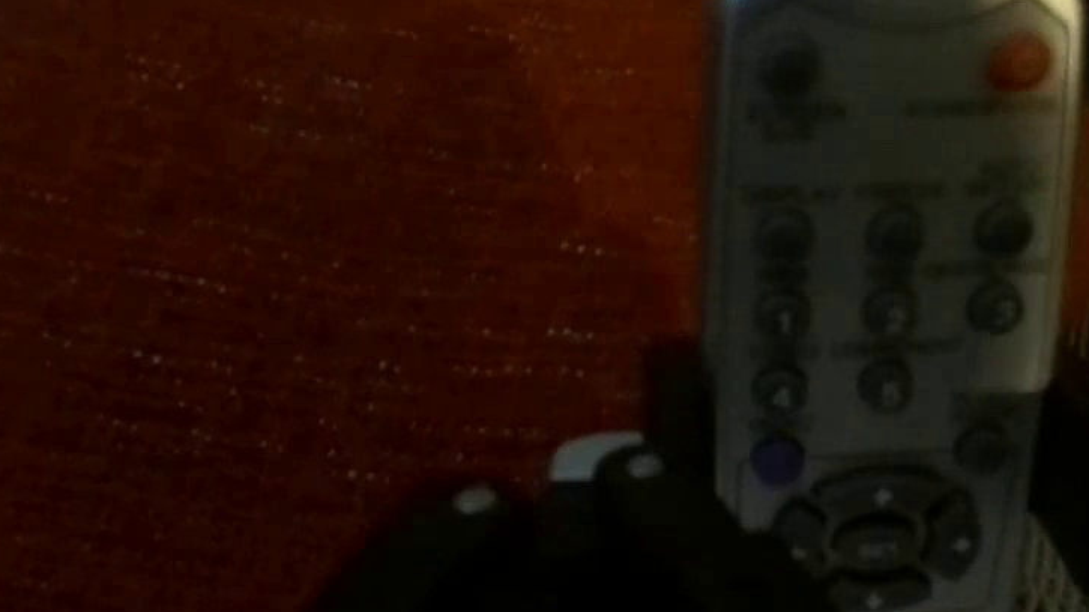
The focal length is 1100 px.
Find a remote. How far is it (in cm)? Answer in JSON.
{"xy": [897, 44], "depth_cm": 13.1}
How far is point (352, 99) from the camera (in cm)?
30.6
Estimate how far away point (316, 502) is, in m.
0.266
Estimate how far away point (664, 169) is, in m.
0.306
